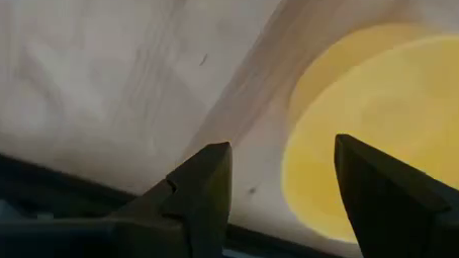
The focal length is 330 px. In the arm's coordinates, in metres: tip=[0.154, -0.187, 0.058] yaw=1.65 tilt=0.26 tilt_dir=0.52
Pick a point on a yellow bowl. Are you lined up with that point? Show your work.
Yellow bowl: pixel (444, 100)
Where the gripper would land: (254, 49)
Offset right in the image ≈ 0.109 m
Offset up in the image ≈ -0.033 m
Image right, in the arm's axes = (cos(yaw), sin(yaw)) = (cos(1.65), sin(1.65)) = (-0.079, 0.997)
Image up, in the arm's axes = (-sin(yaw), cos(yaw)) = (-0.997, -0.079)
Move = offset right × image right + offset up × image up = 0.109 × (-0.079, 0.997) + (-0.033) × (-0.997, -0.079) = (0.024, 0.111) m
New position = tip + move = (0.154, -0.187) + (0.024, 0.111) = (0.178, -0.076) m
Length of the move = √(0.024² + 0.111²) = 0.114 m
Lined up (within 0.02 m)? 0.114 ≥ 0.02, so no
